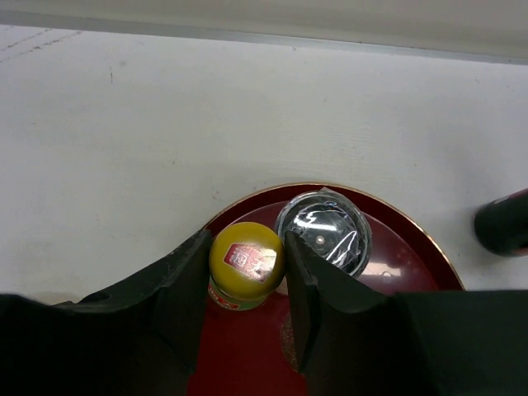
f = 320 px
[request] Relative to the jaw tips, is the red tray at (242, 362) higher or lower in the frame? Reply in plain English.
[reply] The red tray at (242, 362) is lower in the frame.
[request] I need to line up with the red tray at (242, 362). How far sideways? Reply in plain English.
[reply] From here, 0.009m to the left.
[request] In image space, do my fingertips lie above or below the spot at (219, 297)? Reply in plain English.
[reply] In the picture, the fingertips are above the spot at (219, 297).
